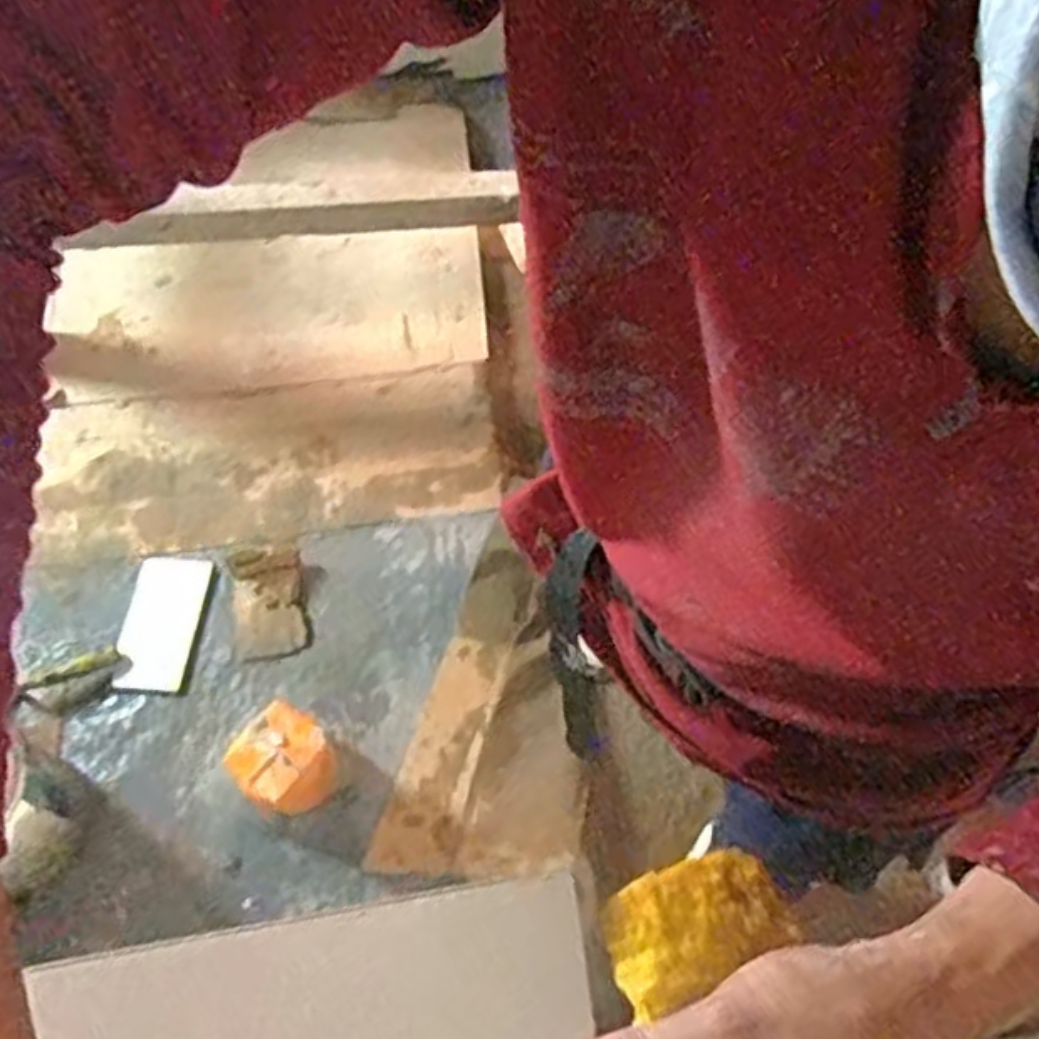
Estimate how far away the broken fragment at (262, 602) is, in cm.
138.1
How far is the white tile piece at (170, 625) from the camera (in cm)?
137.5
